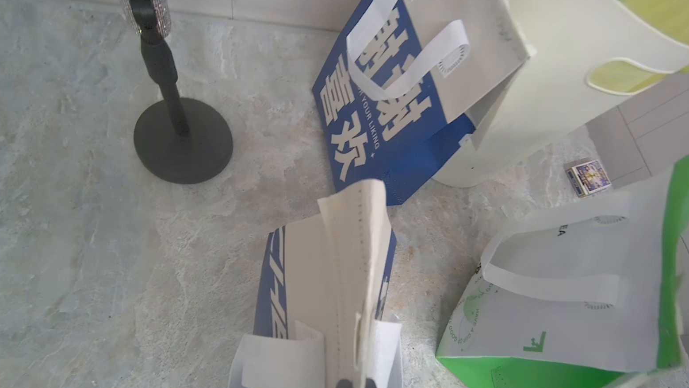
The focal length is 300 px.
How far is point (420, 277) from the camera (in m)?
0.437
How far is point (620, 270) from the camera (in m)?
0.236
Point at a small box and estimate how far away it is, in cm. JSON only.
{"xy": [587, 176], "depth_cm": 62.1}
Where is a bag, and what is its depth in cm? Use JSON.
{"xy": [564, 320], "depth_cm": 25.1}
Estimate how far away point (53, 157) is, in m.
0.335
